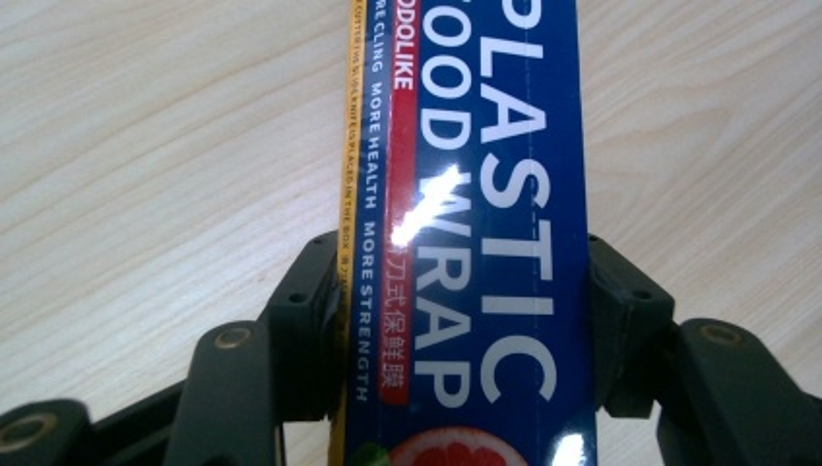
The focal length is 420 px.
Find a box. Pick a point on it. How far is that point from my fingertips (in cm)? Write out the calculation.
Where the fingertips would meet: pixel (447, 261), depth: about 11.4 cm
Box: pixel (464, 259), depth: about 8.5 cm
Ahead = object depth - fingertip depth = 8.5 - 11.4 = -2.9 cm
Right of the fingertips: about 0.1 cm
Down from the fingertips: about -0.2 cm
Straight-line distance = sqrt(ahead^2 + right^2 + down^2) = sqrt((-2.9)^2 + 0.1^2 + (-0.2)^2) = 2.9 cm
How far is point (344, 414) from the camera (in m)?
0.078
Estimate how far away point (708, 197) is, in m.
0.195
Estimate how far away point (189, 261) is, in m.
0.169
